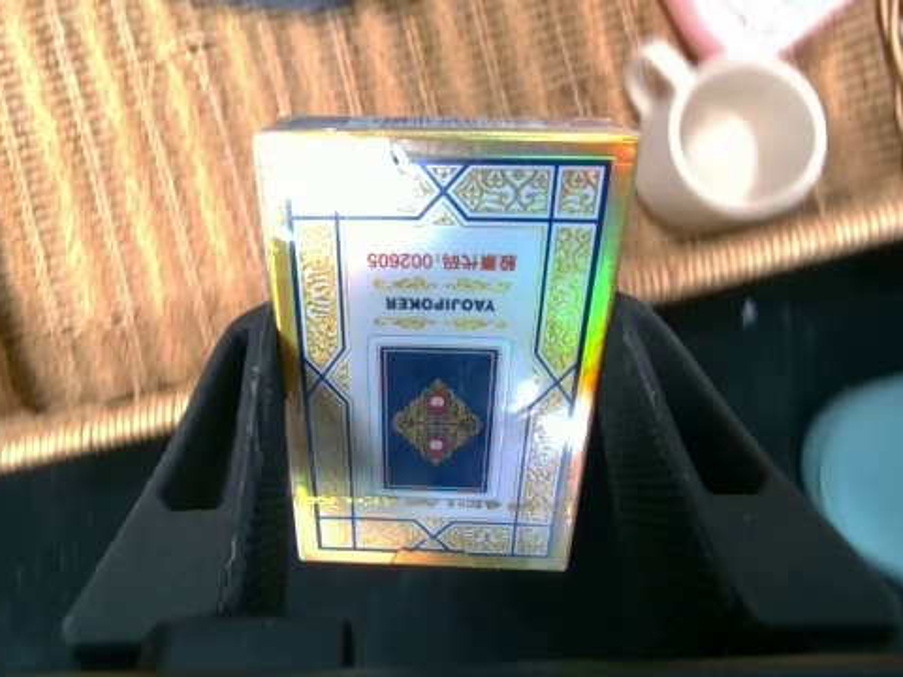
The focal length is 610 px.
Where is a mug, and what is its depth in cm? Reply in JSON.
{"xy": [732, 132], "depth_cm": 21.8}
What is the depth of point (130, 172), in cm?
25.2
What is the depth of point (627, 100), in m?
0.246
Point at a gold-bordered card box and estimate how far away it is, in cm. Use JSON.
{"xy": [444, 219], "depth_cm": 9.5}
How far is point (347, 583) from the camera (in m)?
0.261
